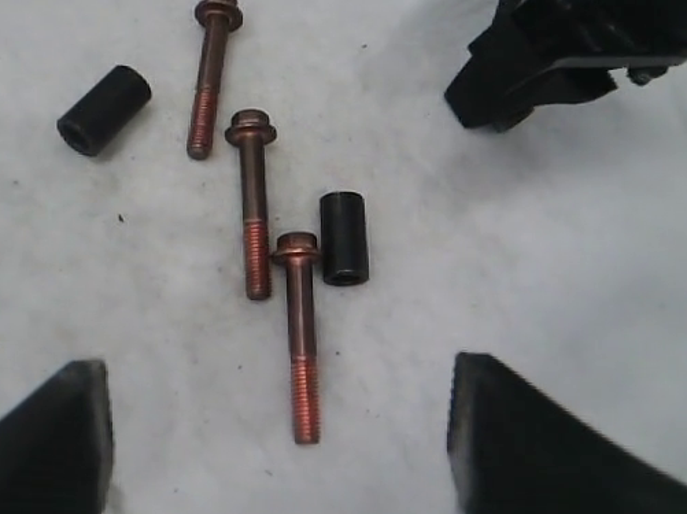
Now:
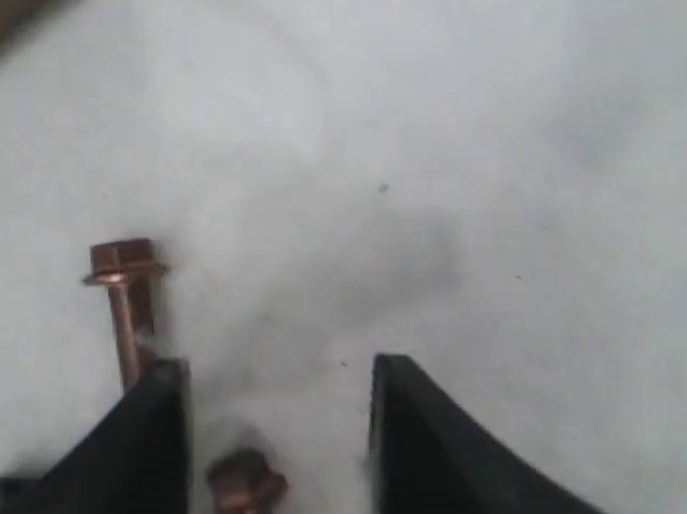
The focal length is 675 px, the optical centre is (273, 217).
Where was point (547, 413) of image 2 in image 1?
[447, 209]
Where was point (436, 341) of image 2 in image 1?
[389, 147]
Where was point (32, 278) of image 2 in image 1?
[169, 25]
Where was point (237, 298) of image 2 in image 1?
[280, 81]
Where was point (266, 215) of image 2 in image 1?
[306, 49]
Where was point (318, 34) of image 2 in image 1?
out of view
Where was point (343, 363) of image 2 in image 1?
[332, 136]
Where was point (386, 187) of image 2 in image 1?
[377, 62]
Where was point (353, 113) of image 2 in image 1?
[366, 21]
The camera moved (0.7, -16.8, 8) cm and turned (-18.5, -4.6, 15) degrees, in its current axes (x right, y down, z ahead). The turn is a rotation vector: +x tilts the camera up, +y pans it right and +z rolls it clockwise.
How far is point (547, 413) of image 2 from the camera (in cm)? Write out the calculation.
In image 1: (447, 209)
Lens distortion: small
With the camera's turn undone = (447, 209) rotated by (18.5, 4.6, -15) degrees = (481, -77)
Parallax in y = -77 − 413 = -490 px
Pixels from centre = -77 − 217 = -294 px
Depth = (focal length × move down − pixels from centre × move ahead) / parallax = (675 × (-16.8) − (-294) × 8) / (-490) = (-11340 − (-2352)) / (-490) = -8988 / (-490) = 18.3 cm
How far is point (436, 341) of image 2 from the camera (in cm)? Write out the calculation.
In image 1: (389, 147)
Lens distortion: small
With the camera's turn undone = (389, 147) rotated by (18.5, 4.6, -15) degrees = (405, -131)
Parallax in y = -131 − 341 = -472 px
Pixels from centre = -131 − 217 = -348 px
Depth = (focal length × move down − pixels from centre × move ahead) / parallax = (675 × (-16.8) − (-348) × 8) / (-472) = (-11340 − (-2784)) / (-472) = -8556 / (-472) = 18.1 cm
